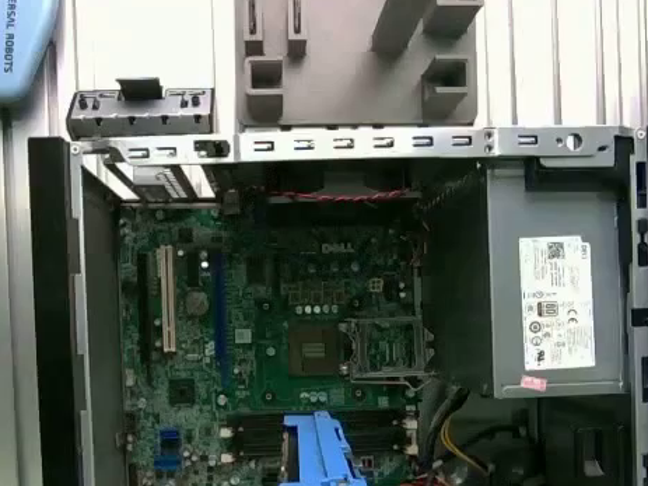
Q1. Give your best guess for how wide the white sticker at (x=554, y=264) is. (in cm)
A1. It's about 4.2 centimeters across.

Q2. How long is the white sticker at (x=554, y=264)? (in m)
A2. It comes to about 0.078 meters.

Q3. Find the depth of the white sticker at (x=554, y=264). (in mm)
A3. Roughly 322 millimeters.

